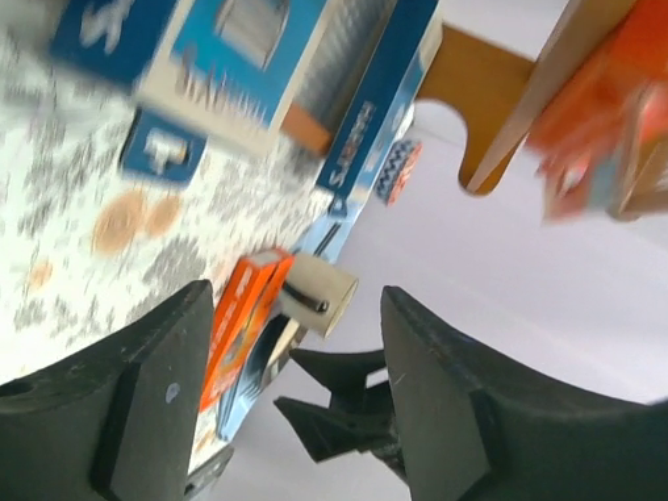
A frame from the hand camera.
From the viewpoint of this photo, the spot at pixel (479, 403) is 0.07 m away.
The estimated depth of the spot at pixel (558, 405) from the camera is 0.07 m.
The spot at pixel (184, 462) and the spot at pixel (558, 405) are 0.09 m apart.
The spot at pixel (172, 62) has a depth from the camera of 0.14 m.
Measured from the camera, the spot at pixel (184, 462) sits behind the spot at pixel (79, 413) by 0.06 m.
